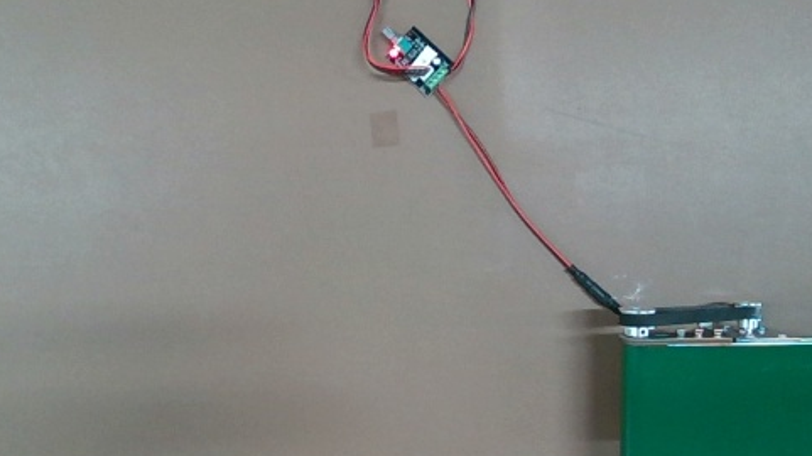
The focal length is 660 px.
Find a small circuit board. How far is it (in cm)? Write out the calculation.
Pixel: (412, 51)
Edges: (388, 29), (441, 81)
Apparent span = √((441 − 388)² + (81 − 29)²) = 74 px
Physical span ≈ 6.4 cm
Distance = focal length × physical span ÷ apparent span = 660 × 6.4 ÷ 74 = 57.1 cm
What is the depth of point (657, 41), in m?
0.549
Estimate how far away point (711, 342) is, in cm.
50.1
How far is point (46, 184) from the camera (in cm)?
57.8
